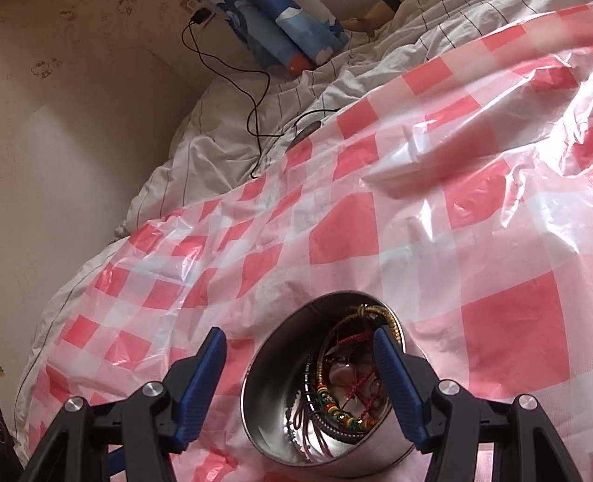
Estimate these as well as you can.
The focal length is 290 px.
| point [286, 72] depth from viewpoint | 652 mm |
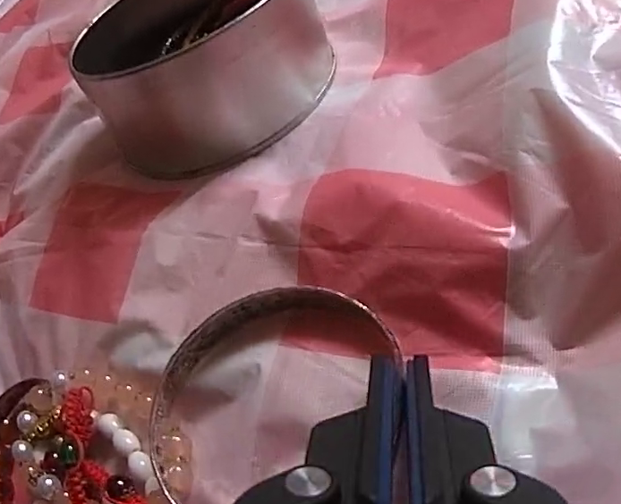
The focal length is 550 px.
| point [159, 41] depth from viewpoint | 233 mm |
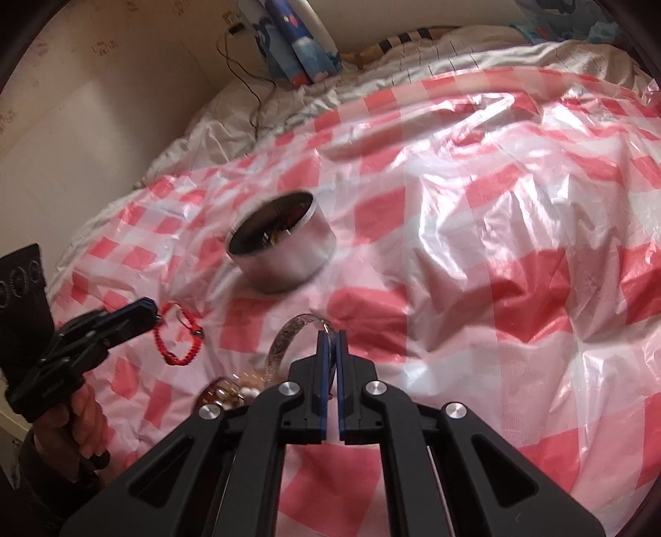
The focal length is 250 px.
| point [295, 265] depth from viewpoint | 213 mm |
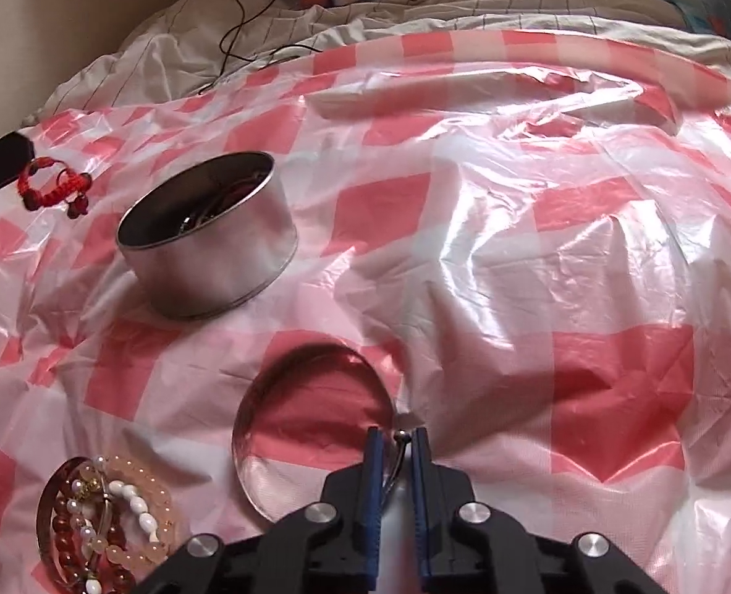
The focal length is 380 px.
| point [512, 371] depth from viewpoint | 112 mm |
